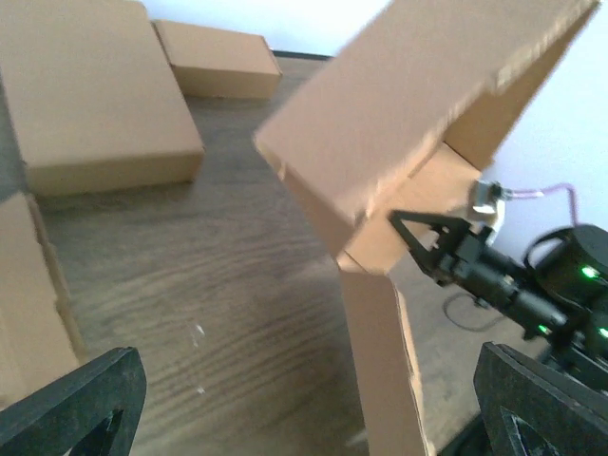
**Question:** Depth reading at the closed box at (85, 94)?
**Answer:** approx. 410 mm

**Question:** what's the gap in depth from the narrow box at (218, 62) to the point at (568, 102)
**Answer:** approx. 112 mm

**Question:** How much farther away does the point at (509, 238) sit than the point at (577, 319)?
**Answer:** approx. 423 mm

